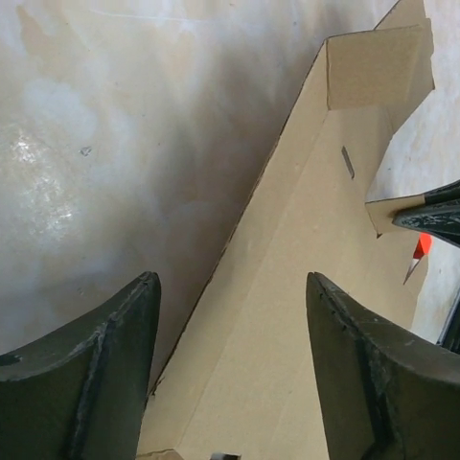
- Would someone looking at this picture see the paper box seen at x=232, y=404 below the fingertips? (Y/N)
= Y
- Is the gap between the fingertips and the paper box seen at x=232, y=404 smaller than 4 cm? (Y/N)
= N
